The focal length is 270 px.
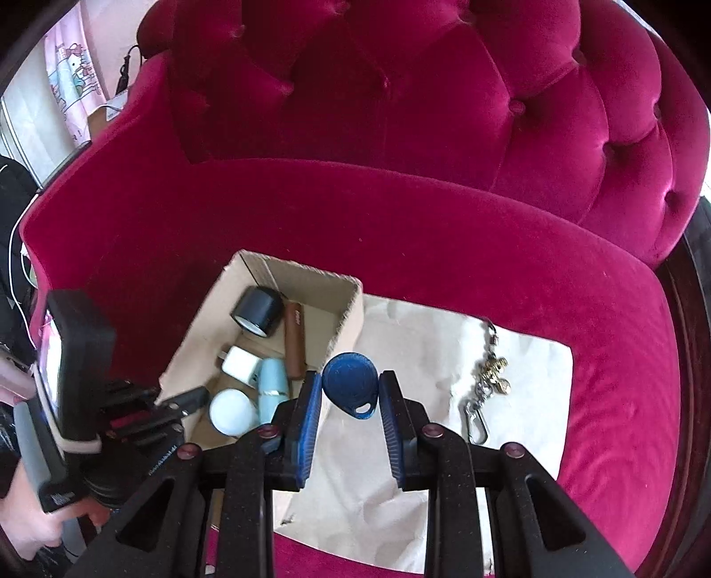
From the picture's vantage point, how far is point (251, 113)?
37.2cm

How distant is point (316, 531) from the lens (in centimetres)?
17.1

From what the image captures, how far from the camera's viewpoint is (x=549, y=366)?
224 millimetres

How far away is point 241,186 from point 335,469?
41.7 centimetres

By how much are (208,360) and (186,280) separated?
139mm

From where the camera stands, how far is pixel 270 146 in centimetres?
42.0

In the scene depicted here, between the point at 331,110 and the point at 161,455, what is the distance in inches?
18.25

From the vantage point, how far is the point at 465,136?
31.2cm

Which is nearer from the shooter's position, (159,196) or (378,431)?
(378,431)

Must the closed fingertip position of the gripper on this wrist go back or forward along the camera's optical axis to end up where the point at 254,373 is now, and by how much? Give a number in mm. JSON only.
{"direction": "forward", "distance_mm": 92}

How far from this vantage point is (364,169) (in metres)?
0.386

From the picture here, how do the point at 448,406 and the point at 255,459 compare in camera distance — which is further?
the point at 448,406

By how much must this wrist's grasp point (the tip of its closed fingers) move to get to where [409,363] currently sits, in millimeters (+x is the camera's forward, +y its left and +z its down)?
(112, -51, 13)

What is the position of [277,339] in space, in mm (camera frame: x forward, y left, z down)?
(253, 71, 30)

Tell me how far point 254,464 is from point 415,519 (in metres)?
0.192

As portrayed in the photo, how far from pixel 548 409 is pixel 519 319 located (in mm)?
101

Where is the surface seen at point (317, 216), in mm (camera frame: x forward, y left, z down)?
(334, 44, -117)

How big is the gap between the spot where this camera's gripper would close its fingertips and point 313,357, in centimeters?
11.9

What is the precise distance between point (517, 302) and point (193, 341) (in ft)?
1.059

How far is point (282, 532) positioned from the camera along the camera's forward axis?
169 mm

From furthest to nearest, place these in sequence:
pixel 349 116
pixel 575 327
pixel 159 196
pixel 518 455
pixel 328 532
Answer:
pixel 159 196
pixel 349 116
pixel 575 327
pixel 328 532
pixel 518 455

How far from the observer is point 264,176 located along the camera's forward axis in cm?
39.6

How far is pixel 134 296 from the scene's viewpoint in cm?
29.6

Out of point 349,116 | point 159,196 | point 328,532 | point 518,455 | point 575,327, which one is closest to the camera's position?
point 518,455

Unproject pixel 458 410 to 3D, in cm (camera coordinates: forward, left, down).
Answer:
(21.8, -9.6, 9.1)

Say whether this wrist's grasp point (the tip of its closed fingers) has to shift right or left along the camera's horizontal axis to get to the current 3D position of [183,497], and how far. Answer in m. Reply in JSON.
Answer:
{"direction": "left", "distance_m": 0.043}

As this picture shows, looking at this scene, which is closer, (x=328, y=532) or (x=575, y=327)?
(x=328, y=532)
